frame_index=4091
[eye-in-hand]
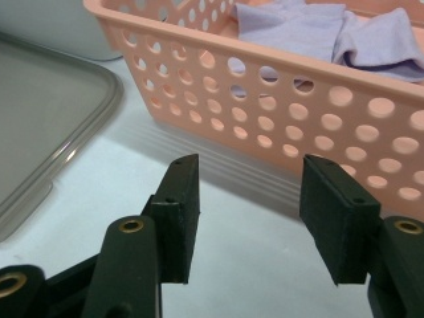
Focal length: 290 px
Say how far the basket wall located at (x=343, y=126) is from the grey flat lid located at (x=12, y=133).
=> 8.6 in.
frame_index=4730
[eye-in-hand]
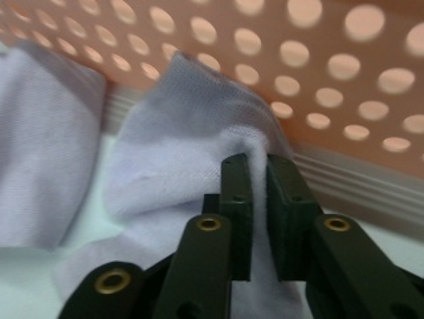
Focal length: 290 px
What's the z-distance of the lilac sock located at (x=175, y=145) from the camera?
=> 4.3 in.
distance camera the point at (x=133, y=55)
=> 4.8 in.
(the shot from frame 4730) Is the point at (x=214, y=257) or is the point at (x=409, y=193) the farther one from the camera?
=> The point at (x=409, y=193).
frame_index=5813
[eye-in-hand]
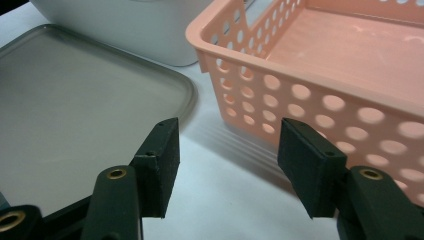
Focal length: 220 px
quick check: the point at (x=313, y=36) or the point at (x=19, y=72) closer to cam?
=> The point at (x=313, y=36).
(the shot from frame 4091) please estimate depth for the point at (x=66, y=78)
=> 9.4 in.
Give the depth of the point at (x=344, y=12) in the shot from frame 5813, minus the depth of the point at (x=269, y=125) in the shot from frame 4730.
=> 5.5 in.
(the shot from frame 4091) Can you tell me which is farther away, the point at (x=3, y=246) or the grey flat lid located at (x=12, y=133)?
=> The grey flat lid located at (x=12, y=133).
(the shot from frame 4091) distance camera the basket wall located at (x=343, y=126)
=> 4.7 in.
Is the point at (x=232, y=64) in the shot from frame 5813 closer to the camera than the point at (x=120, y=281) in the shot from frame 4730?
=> No.
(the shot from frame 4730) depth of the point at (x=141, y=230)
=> 4.0 in.
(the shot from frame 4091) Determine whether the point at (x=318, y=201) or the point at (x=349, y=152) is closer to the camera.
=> The point at (x=318, y=201).
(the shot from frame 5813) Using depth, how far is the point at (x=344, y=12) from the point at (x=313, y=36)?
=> 2.1 in.
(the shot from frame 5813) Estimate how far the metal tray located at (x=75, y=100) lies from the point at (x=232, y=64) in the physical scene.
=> 7.5 in.
